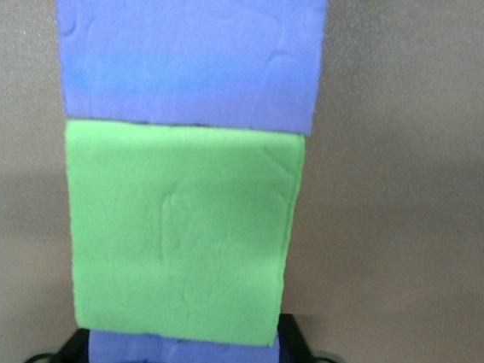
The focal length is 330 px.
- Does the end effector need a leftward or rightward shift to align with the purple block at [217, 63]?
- Right
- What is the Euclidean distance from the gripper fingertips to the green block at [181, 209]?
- 10 centimetres
